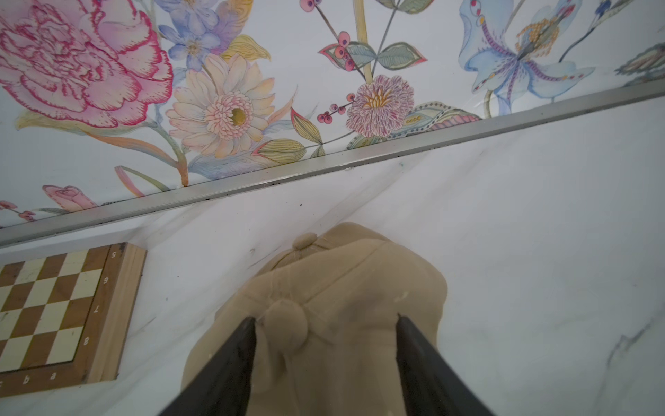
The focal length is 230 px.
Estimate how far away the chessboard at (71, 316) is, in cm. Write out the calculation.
Actual span ≈ 13.0 cm
Endpoints: (62, 254), (82, 384)
Apparent span = √((82 − 62)² + (384 − 254)²) = 132 px
Depth = focal length × actual span / apparent span = 230 × 13.0 / 132 = 22.7 cm
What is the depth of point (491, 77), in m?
0.304
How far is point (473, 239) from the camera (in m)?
0.240
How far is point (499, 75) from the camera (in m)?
0.303
